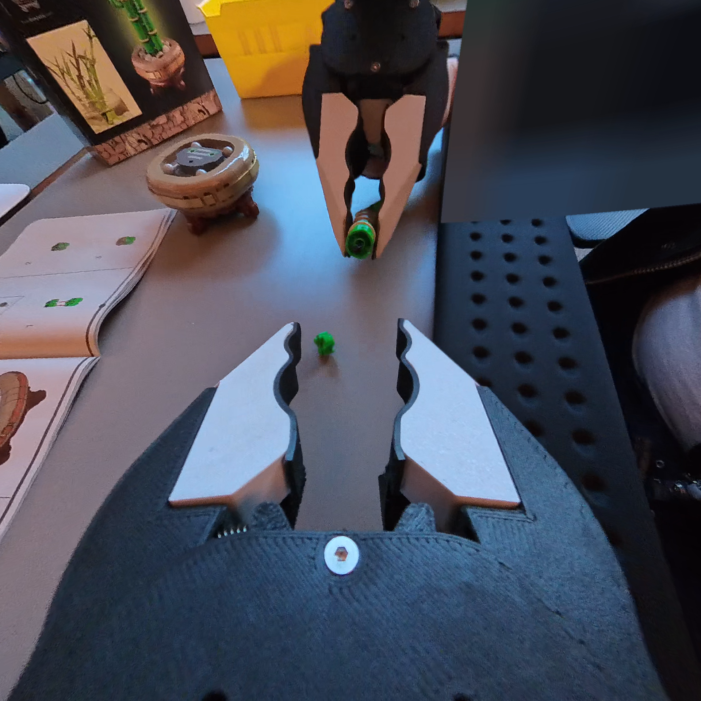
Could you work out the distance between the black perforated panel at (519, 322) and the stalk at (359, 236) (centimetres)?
My estimate is 11.5 centimetres.
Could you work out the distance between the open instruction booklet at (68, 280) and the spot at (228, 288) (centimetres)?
My estimate is 15.6 centimetres.
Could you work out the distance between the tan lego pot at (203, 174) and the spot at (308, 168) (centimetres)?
My estimate is 13.8 centimetres.
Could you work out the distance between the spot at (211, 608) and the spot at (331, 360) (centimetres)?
My estimate is 17.0 centimetres.
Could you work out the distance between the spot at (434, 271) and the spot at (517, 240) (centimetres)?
My estimate is 6.4 centimetres.
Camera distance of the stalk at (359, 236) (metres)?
It's 0.181 metres away.
